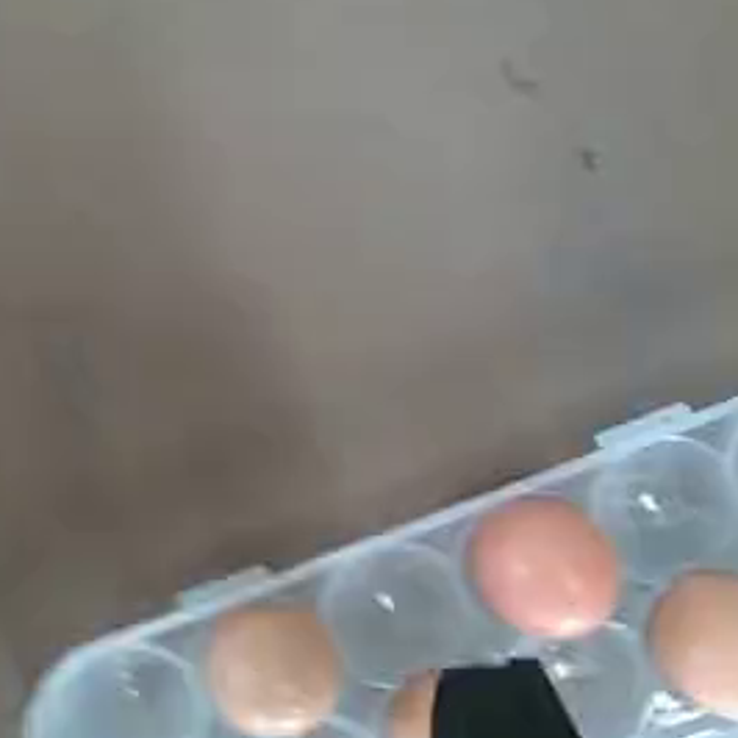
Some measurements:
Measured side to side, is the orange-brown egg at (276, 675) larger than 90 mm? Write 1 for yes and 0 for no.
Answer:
0
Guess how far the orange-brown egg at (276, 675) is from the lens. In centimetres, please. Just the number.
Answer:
33.0
